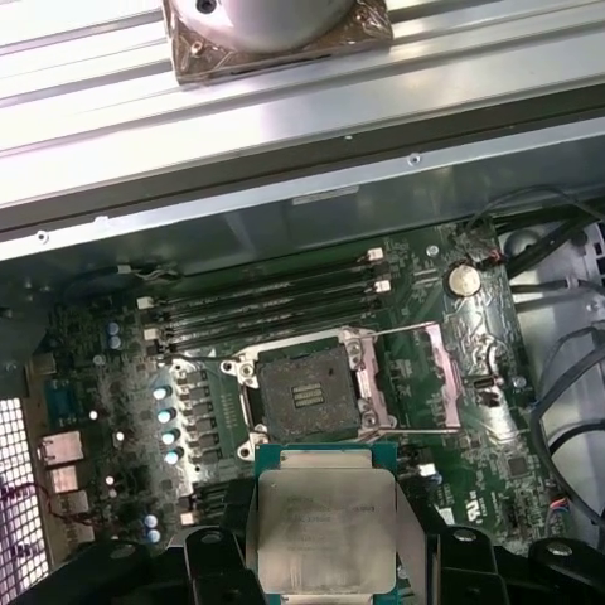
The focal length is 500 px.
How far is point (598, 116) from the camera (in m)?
0.179
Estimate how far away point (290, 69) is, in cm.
36.1
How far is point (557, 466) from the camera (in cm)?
32.7
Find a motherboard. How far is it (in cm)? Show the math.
Location: (380, 339)
Edge pixels: (44, 456), (531, 380)
Apparent span = sqrt((531 - 44)^2 + (456 - 380)^2) = 493 px
Physical span: about 30.2 cm
Distance = focal length * physical span / apparent span = 500 * 30.2 / 493 = 30.6 cm
